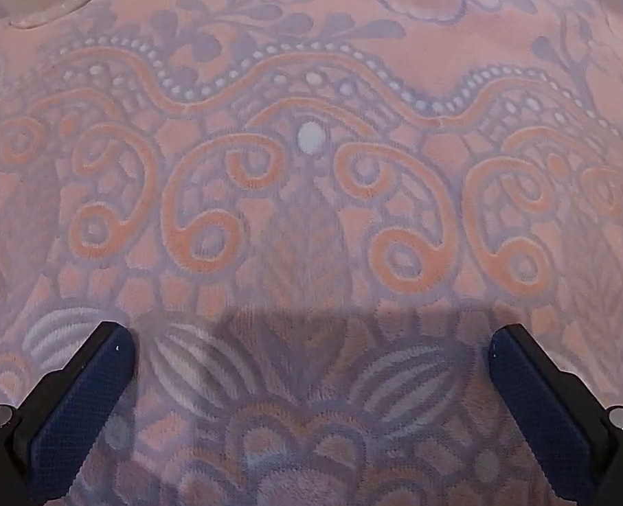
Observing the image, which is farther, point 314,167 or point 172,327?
point 314,167

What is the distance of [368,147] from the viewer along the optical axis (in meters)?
0.14

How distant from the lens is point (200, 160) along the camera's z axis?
138 mm

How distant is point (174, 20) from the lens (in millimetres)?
175

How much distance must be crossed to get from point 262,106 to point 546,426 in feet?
0.45

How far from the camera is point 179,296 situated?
115 millimetres

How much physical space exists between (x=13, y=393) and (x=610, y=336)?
18.3 centimetres

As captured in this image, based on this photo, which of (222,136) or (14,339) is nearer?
(14,339)

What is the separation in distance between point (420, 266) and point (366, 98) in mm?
71

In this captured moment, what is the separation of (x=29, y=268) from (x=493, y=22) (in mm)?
223

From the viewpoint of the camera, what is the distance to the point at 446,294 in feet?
0.38

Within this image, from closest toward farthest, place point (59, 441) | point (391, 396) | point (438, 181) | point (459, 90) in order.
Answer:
1. point (59, 441)
2. point (391, 396)
3. point (438, 181)
4. point (459, 90)

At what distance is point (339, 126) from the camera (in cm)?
14.6

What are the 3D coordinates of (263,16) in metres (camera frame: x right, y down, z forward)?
(-0.023, -0.113, 0.179)

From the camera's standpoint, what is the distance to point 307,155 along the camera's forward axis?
13.9cm

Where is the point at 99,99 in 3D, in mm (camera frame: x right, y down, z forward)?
(-88, -61, 151)

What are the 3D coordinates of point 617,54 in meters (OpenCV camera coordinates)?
(0.179, -0.109, 0.177)

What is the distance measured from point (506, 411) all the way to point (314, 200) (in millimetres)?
85

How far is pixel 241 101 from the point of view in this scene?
0.15 m

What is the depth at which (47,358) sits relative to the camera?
4.07 inches

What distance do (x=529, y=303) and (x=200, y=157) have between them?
0.12 metres

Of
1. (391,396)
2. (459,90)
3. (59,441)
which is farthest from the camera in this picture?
(459,90)

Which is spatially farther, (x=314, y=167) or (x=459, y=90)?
(x=459, y=90)
